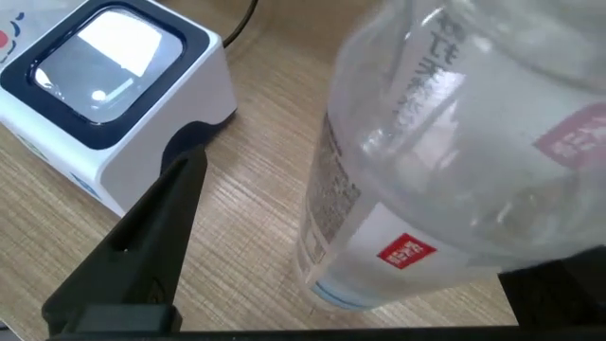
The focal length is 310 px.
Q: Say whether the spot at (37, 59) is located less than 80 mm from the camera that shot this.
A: No.
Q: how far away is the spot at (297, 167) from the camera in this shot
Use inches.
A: 8.5 in.
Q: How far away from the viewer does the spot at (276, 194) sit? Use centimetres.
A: 20.7 cm.
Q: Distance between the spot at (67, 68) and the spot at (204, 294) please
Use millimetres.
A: 148 mm.
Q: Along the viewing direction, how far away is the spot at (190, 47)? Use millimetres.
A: 174 mm.
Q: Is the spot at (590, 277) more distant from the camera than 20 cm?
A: No.
